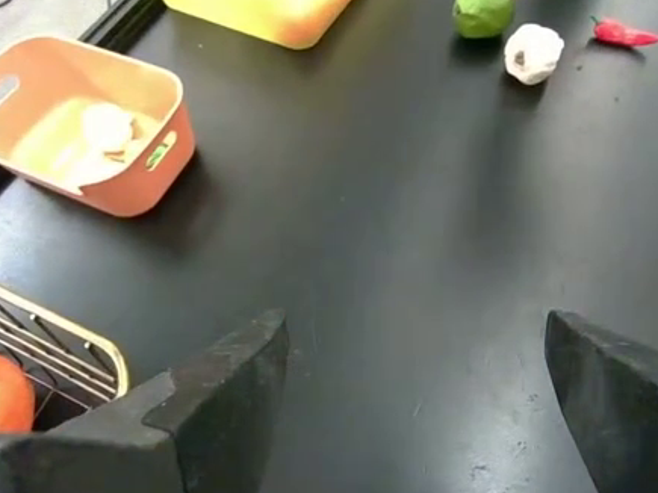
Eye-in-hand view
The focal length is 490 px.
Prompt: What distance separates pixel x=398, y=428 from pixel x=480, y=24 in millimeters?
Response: 328

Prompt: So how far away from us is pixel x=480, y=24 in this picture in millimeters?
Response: 401

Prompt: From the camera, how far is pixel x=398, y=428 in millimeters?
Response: 283

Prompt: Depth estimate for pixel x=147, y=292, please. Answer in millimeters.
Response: 344

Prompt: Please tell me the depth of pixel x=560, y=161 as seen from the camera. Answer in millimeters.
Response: 357

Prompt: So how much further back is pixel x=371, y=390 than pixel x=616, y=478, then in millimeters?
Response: 220

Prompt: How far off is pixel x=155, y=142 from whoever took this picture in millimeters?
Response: 334

